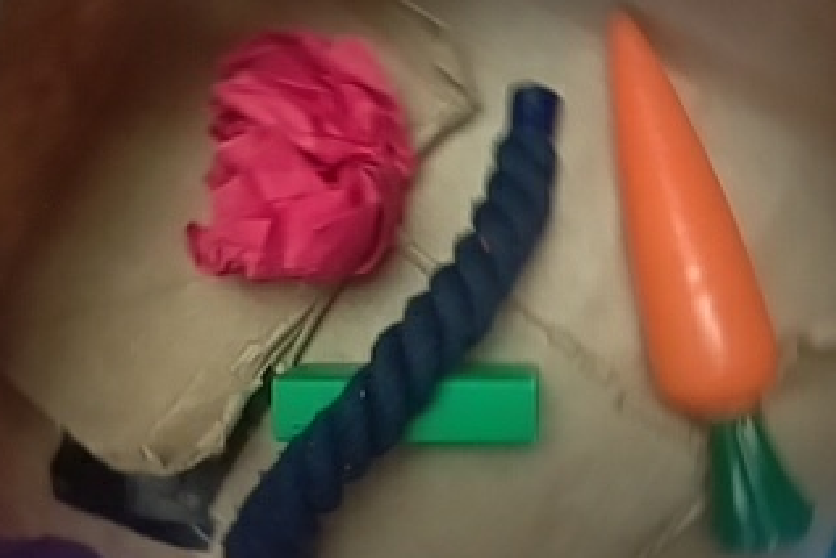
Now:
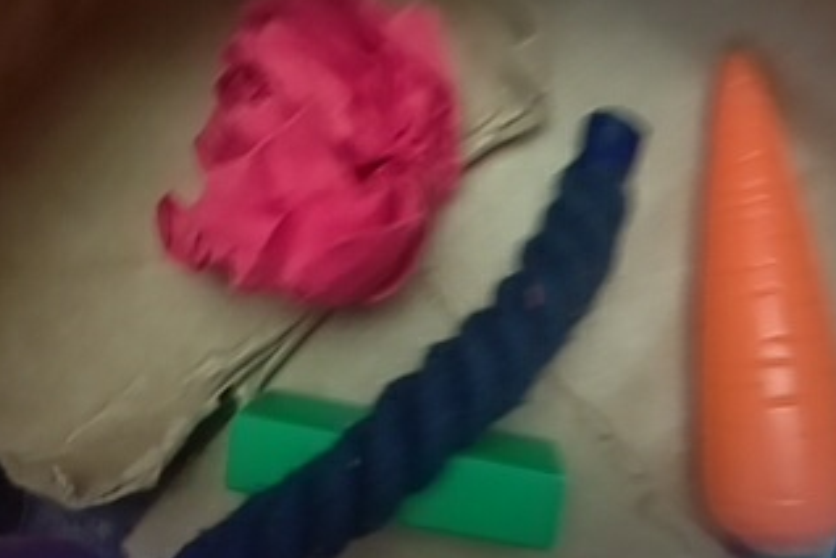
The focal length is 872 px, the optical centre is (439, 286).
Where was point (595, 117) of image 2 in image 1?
[514, 93]
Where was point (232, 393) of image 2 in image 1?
[272, 370]
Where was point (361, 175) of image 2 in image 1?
[330, 175]
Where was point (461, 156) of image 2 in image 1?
[414, 145]
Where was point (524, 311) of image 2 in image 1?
[478, 258]
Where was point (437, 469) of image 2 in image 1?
[431, 392]
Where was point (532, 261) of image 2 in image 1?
[479, 217]
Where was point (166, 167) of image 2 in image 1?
[188, 202]
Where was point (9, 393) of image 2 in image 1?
[98, 405]
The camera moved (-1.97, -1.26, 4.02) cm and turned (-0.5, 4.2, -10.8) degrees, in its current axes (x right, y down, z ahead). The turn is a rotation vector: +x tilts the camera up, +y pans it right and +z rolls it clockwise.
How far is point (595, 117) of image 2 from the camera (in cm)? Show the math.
Match in image 1: (514, 93)
Lens distortion: small
Without the rotation = (514, 93) rotated by (0.5, -4.2, 10.8) degrees = (486, 97)
Parallax in x = 486 − 595 = -109 px
Pixels from centre = 486 − 439 = 47 px
Depth = (focal length × move right − pixels from centre × move ahead) ÷ parallax = (872 × (-1.97) − 47 × 4.02) ÷ (-109) = (-1717.84 − 188.94) ÷ (-109) = -1906.78 ÷ (-109) = 17.5 cm
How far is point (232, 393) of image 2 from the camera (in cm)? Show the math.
Match in image 1: (272, 370)
Lens distortion: small
Without the rotation = (272, 370) rotated by (0.5, -4.2, 10.8) degrees = (193, 324)
Parallax in y = 324 − 393 = -69 px
Pixels from centre = 324 − 286 = 38 px
Depth = (focal length × move down − pixels from centre × move ahead) ÷ parallax = (872 × (-1.26) − 38 × 4.02) ÷ (-69) = (-1098.72 − 152.76) ÷ (-69) = -1251.48 ÷ (-69) = 18.1 cm
